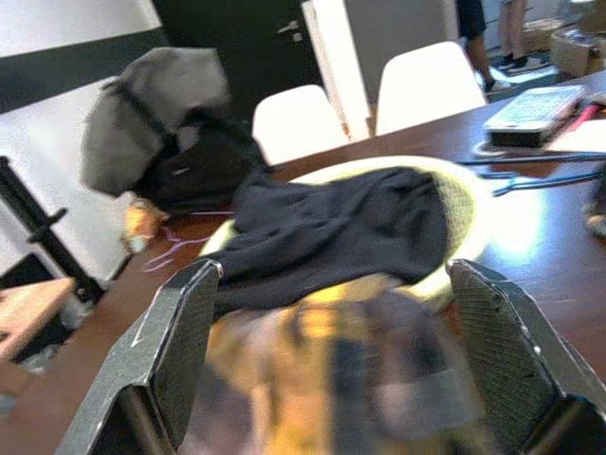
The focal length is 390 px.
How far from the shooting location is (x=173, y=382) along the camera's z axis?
0.075 meters

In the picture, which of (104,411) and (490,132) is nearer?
(104,411)

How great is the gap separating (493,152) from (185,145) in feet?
1.802

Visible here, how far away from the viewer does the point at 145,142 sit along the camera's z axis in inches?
28.12

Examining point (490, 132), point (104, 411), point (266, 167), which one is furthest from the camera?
point (266, 167)

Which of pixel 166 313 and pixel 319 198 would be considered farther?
pixel 319 198

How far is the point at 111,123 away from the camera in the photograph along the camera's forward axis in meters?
0.666

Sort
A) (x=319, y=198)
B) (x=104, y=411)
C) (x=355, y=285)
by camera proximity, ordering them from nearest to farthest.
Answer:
(x=104, y=411), (x=355, y=285), (x=319, y=198)

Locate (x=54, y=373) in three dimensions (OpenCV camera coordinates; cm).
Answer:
(-33.1, 19.5, 50.7)

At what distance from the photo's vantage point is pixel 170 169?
2.478ft

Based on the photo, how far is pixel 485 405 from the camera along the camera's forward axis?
8.7 centimetres

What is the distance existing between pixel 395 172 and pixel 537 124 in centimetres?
29.0

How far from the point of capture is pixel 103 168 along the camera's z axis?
670mm

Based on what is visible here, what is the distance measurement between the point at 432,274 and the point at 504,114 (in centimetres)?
44.9

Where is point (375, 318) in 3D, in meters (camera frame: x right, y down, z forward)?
(0.046, 0.059, 0.247)

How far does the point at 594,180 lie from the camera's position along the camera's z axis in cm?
46.8

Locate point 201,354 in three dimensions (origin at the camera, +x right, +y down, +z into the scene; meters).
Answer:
(-0.025, 0.031, 0.092)

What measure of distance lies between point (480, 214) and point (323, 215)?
14.4 cm

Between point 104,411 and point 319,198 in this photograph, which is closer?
point 104,411

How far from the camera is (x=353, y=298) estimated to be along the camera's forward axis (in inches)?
10.83

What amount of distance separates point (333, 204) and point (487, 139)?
361 millimetres

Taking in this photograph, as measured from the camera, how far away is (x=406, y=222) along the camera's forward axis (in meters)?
0.383

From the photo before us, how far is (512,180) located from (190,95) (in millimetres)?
528
